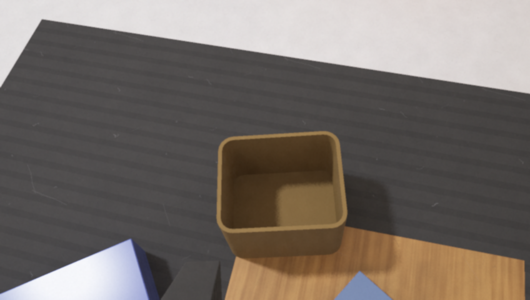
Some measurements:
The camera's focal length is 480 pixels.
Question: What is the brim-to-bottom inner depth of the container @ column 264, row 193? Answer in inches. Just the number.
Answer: 3

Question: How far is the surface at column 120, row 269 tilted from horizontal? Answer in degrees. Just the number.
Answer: 0

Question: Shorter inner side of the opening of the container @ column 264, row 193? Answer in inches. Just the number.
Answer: 3

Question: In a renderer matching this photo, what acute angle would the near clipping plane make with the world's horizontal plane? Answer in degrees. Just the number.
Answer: 28

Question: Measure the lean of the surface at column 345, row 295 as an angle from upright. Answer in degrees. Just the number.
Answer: 90

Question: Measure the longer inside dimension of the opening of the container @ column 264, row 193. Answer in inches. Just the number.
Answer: 4

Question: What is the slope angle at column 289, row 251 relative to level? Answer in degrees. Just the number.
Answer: 90

